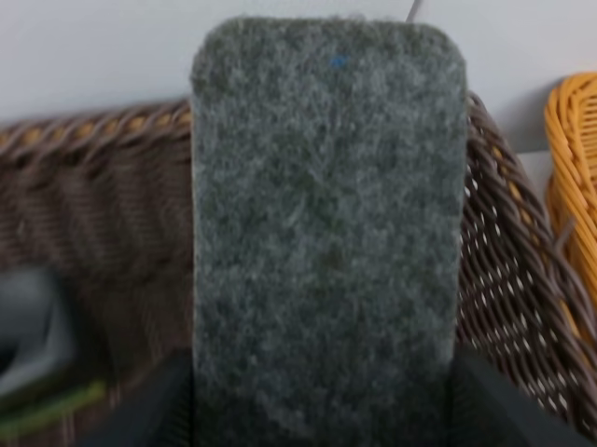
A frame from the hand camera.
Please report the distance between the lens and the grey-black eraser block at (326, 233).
About 9.2 centimeters
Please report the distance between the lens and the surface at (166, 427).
About 8.1 centimeters
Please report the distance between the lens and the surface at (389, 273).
About 9.3 centimeters
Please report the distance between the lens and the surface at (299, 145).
About 9.0 centimeters
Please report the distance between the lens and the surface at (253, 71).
About 9.0 centimeters
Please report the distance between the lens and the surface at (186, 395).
About 9.3 centimeters
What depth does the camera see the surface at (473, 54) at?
About 38.1 centimeters
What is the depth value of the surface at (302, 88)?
About 9.0 centimeters
